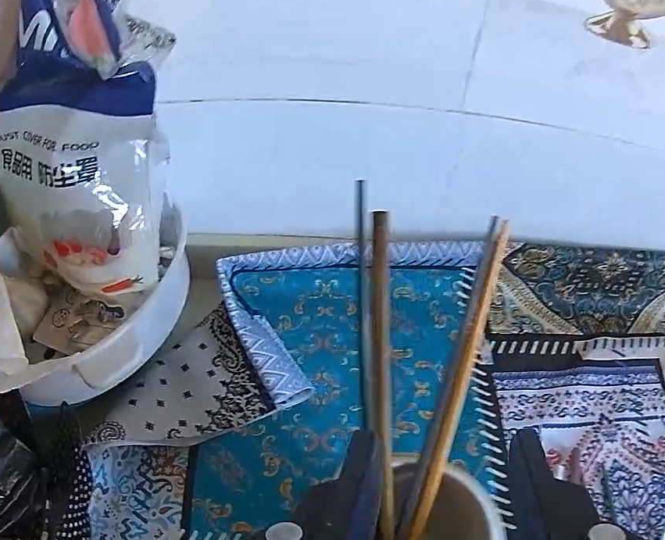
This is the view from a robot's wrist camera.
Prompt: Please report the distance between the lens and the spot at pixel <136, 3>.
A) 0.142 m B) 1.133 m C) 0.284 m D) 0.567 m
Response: C)

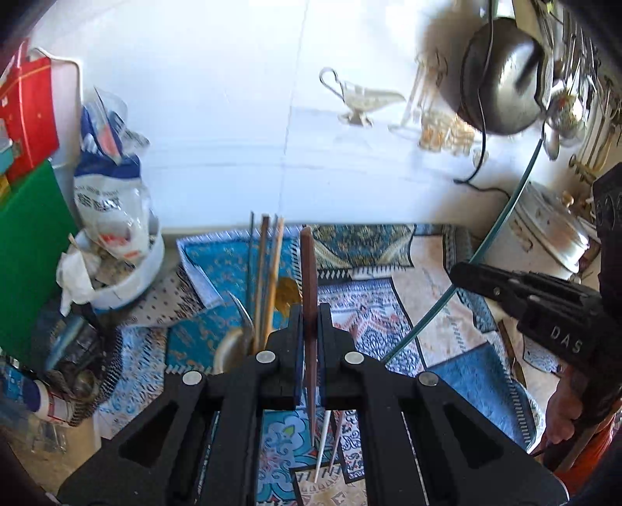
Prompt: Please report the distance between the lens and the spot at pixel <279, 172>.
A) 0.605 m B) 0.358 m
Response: B)

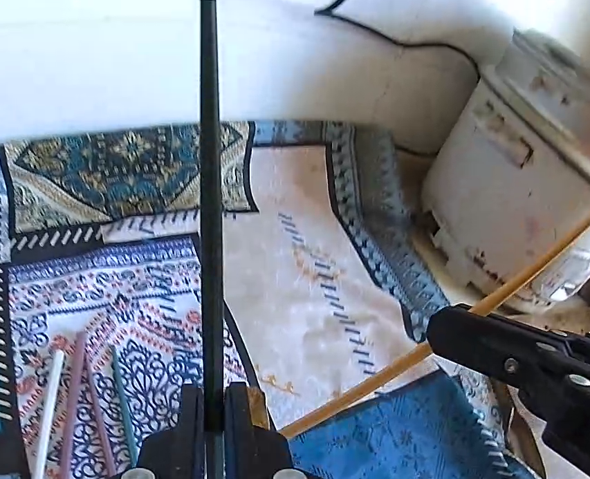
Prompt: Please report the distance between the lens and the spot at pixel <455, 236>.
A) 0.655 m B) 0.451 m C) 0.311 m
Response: B)

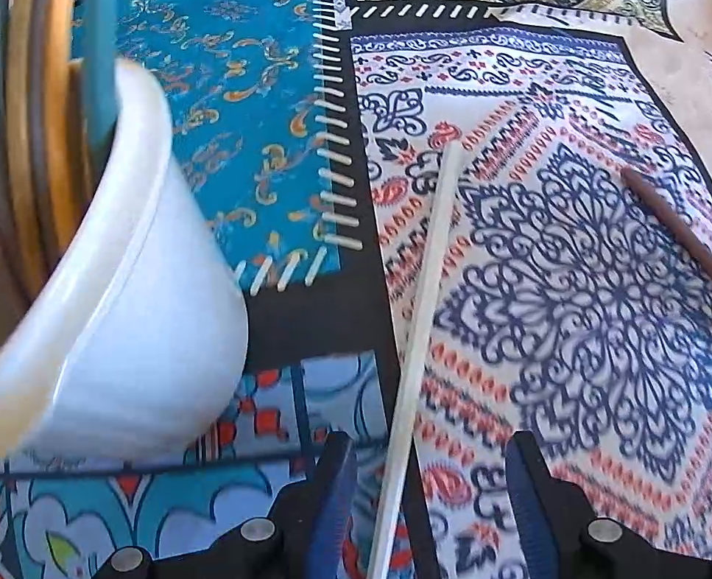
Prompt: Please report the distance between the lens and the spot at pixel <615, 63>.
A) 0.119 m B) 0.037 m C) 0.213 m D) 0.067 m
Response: C)

